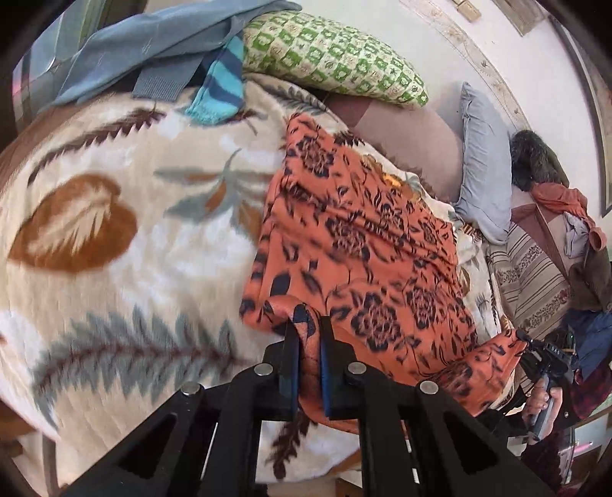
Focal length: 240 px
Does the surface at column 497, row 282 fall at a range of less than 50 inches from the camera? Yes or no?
yes
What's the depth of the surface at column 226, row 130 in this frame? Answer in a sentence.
From the lens, the surface at column 226, row 130 is about 12 inches away.
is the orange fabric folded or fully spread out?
it's partly folded, with one corner pulled out to the side.
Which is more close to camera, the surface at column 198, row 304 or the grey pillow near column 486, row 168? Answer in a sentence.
Of the two, the surface at column 198, row 304 and the grey pillow near column 486, row 168, the one nearest the camera is the surface at column 198, row 304.
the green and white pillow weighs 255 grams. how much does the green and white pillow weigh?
the green and white pillow weighs 255 grams.
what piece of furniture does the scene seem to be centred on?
bed
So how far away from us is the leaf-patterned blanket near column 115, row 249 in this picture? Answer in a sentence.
Seen from the camera, the leaf-patterned blanket near column 115, row 249 lies at a depth of 6 inches.
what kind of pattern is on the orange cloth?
dark flowers and leaves
